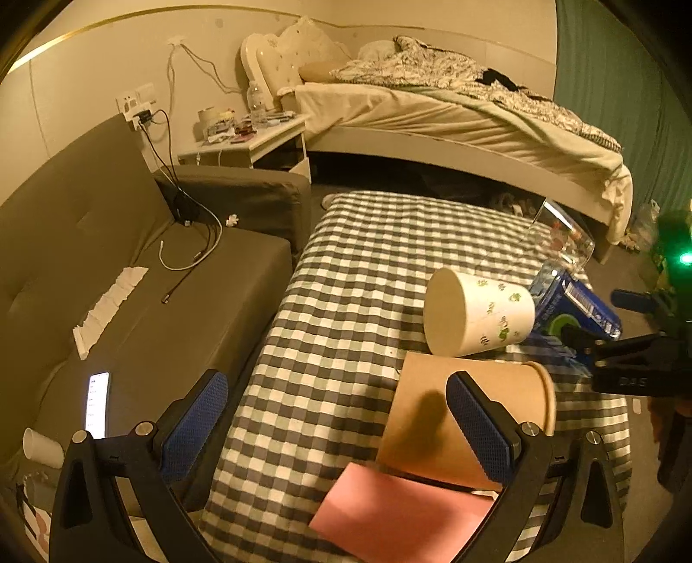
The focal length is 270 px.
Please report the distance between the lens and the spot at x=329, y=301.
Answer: Estimated at 9.8 in.
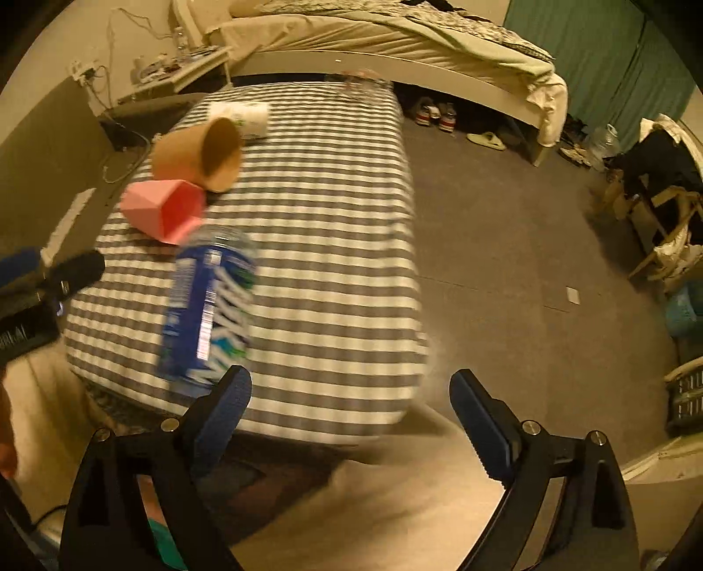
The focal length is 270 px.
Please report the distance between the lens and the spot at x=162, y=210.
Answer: Estimated at 7.8 in.
